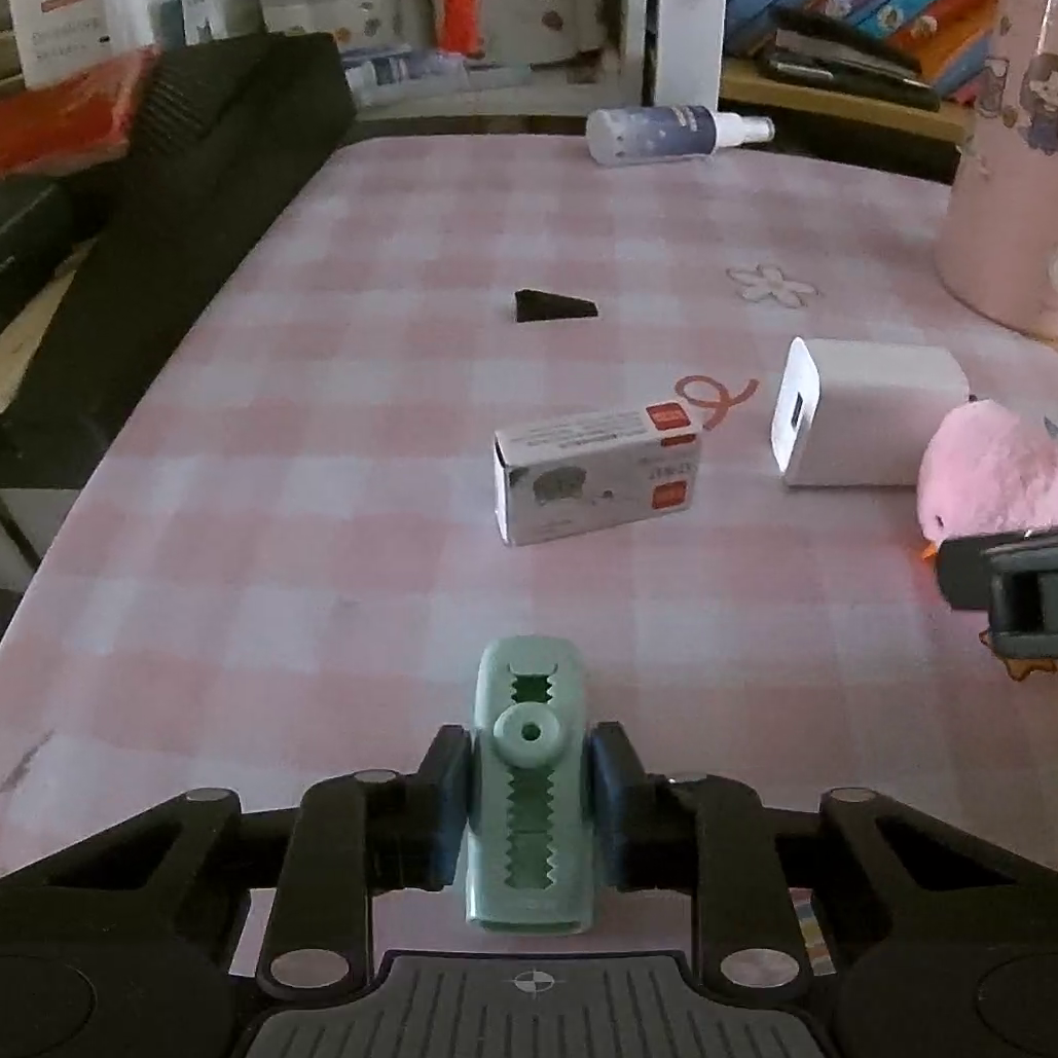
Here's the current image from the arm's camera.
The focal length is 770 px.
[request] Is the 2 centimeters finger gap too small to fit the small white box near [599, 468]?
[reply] Yep
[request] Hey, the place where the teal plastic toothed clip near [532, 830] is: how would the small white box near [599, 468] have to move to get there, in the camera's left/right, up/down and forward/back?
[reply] 1.7 centimeters to the left / 7.2 centimeters down / 6.5 centimeters back
